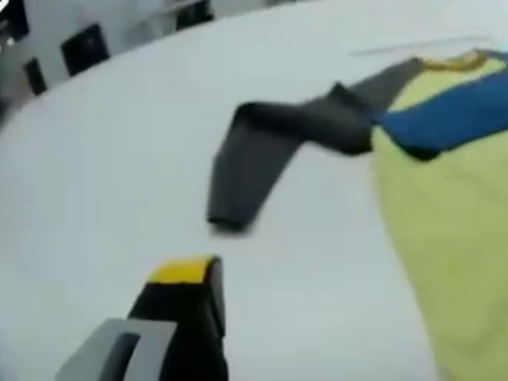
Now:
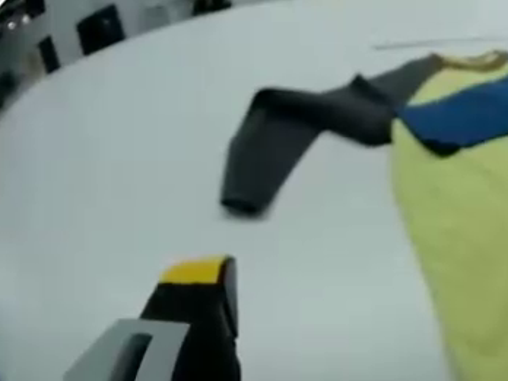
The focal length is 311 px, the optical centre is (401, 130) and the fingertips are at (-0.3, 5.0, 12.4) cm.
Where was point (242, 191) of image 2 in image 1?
[227, 207]
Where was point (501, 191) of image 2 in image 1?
[485, 193]
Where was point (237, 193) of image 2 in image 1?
[222, 210]
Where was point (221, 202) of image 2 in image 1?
[207, 219]
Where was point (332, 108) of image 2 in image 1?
[313, 119]
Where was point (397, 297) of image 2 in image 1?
[384, 304]
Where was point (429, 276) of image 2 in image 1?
[415, 281]
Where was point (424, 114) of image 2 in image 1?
[404, 119]
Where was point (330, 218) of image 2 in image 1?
[315, 229]
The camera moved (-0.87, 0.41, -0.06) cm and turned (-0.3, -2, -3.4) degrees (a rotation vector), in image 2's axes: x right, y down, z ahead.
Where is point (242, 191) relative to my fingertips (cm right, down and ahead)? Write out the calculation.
Same point in image 1: (227, 207)
Lens distortion: too large to triangulate
Depth ≈ 24.2 cm
Right of the camera ≈ -13.8 cm
Down from the camera ≈ 5.3 cm
Offset = (right, down, depth) - fingertips = (-13.8, 5.3, 24.2) - (-0.3, 5.0, 12.4) = (-13.5, 0.3, 11.8) cm
Would the fingertips close on that exact spot? no
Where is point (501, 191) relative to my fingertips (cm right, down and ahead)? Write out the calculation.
Same point in image 1: (485, 193)
Lens distortion: small
Corrected for the turn = (485, 193) rotated by (0.3, 2, 3.4) degrees = (493, 197)
Shift in x = 493 - 501 = -8 px, too small to triangulate
Depth ≈ 25.4 cm
Right of the camera ≈ 8.6 cm
Down from the camera ≈ 5.3 cm
Offset = (right, down, depth) - fingertips = (8.6, 5.3, 25.4) - (-0.3, 5.0, 12.4) = (8.9, 0.3, 13.0) cm
Would the fingertips close on that exact spot? no
